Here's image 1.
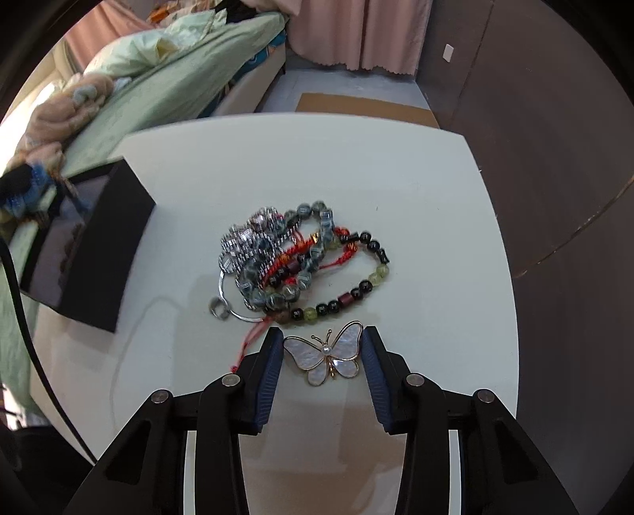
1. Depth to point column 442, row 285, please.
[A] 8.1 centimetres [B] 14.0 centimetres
B
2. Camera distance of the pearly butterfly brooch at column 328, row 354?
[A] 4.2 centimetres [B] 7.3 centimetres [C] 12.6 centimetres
C
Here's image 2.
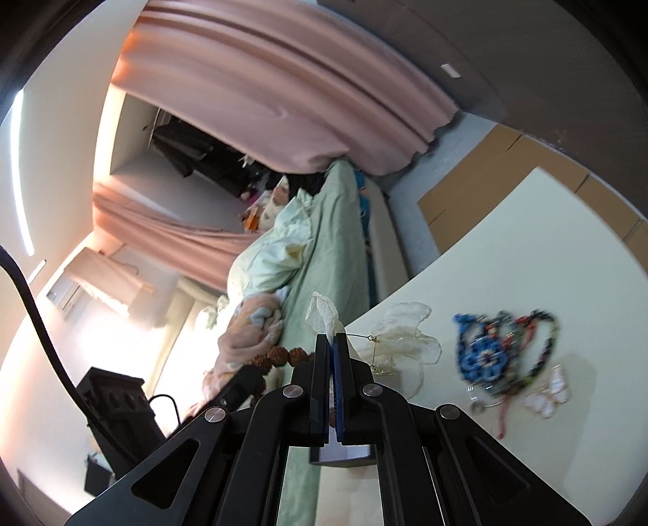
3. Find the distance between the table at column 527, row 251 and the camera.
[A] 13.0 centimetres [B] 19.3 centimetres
B
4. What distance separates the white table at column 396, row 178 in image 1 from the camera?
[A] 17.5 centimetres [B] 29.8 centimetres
A
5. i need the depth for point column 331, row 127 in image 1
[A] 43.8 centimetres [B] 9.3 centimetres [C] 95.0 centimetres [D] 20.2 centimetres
D
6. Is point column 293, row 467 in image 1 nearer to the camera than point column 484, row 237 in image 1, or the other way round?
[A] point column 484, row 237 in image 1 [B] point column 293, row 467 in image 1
B
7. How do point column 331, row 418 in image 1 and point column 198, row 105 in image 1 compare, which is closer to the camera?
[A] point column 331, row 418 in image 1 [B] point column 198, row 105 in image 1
A
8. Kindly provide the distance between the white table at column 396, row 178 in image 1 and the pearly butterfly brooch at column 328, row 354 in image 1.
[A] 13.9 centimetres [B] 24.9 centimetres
A
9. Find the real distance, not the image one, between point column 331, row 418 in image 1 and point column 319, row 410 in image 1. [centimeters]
0.8 centimetres
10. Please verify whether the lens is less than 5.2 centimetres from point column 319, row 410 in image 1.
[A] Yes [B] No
B
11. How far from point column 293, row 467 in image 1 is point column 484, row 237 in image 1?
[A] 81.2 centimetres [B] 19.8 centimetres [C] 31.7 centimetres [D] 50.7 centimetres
B
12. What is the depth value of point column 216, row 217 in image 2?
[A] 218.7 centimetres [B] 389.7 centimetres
A
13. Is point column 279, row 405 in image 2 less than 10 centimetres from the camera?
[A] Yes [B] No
A
